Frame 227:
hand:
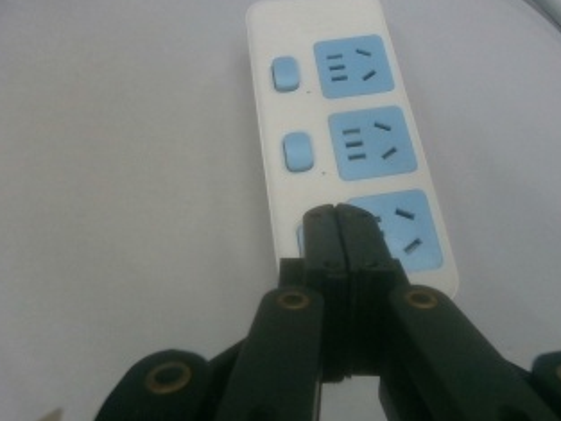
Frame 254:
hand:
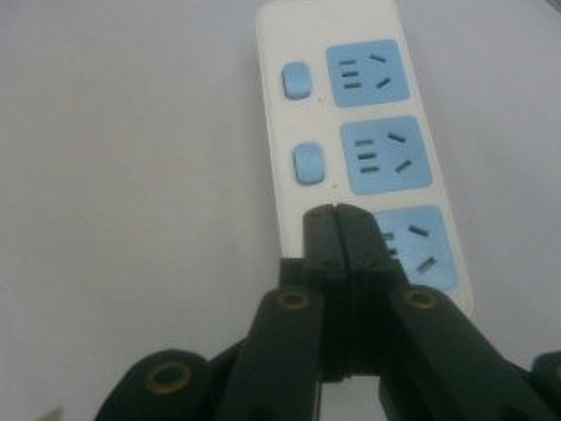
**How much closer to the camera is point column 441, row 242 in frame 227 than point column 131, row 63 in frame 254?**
69 millimetres

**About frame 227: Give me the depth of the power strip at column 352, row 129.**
173 millimetres

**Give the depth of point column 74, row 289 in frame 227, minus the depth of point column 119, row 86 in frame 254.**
-32 millimetres

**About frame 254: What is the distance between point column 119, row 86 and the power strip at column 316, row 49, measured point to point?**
111 millimetres

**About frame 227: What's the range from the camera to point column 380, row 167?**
166 millimetres

